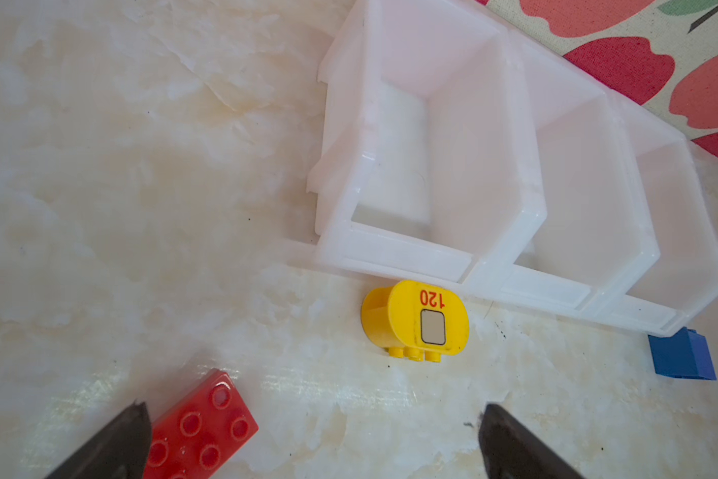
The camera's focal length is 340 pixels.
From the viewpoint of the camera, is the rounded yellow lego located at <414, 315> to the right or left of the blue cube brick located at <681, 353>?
left
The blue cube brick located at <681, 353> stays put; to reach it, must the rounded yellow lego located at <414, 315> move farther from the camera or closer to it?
farther
